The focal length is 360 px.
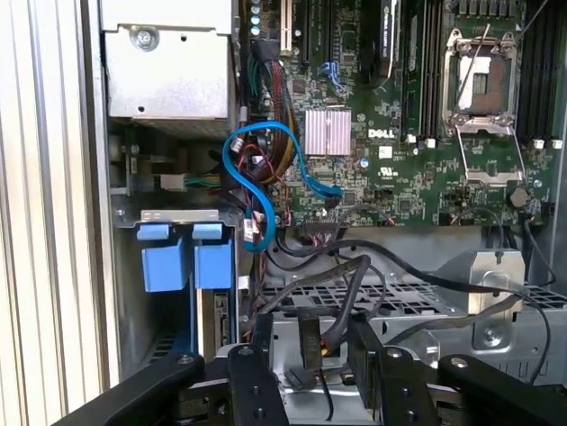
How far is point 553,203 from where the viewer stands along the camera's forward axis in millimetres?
381

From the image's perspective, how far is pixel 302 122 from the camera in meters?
0.339

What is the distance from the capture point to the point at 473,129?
0.352 meters

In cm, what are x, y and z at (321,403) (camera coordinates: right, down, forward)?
(2.8, 13.7, 25.3)

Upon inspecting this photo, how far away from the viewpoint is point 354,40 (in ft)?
1.110

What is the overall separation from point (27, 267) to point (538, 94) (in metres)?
0.536

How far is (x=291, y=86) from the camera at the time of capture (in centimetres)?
33.6

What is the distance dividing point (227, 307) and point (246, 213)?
10.0 centimetres

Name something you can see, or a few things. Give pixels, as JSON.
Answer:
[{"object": "loose black cables", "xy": [340, 272]}]

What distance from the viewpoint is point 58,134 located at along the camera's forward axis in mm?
327

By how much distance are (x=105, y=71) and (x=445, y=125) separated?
1.010 ft

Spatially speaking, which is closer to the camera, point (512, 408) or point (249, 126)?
point (512, 408)

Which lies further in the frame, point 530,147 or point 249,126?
point 530,147

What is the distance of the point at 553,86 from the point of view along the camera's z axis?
0.363 metres

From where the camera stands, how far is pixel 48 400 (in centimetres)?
34.9

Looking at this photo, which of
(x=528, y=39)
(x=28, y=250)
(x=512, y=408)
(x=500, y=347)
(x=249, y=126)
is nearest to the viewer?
(x=512, y=408)

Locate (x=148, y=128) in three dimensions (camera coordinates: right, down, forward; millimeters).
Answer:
(-85, -54, 226)

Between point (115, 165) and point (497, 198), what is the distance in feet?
1.205
